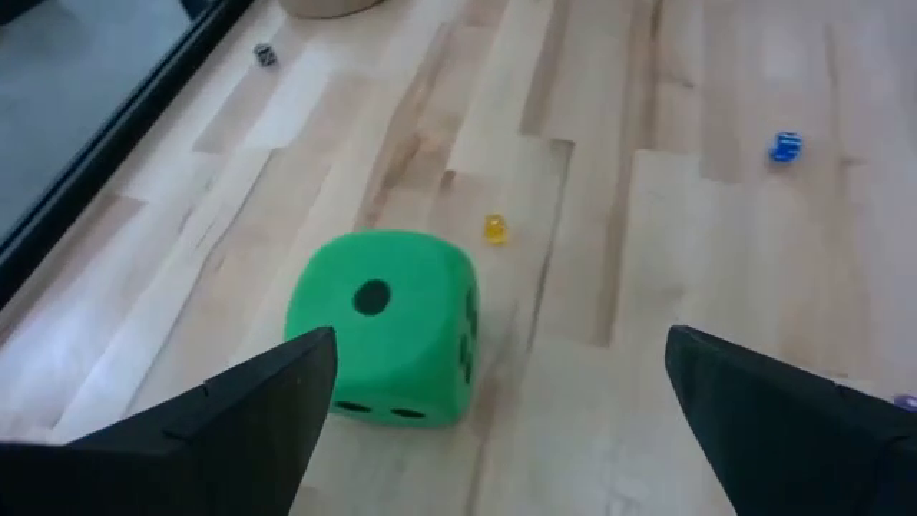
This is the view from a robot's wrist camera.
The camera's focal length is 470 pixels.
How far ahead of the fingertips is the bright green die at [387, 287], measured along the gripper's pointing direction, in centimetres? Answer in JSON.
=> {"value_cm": 9}
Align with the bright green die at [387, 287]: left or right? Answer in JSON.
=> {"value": "left"}
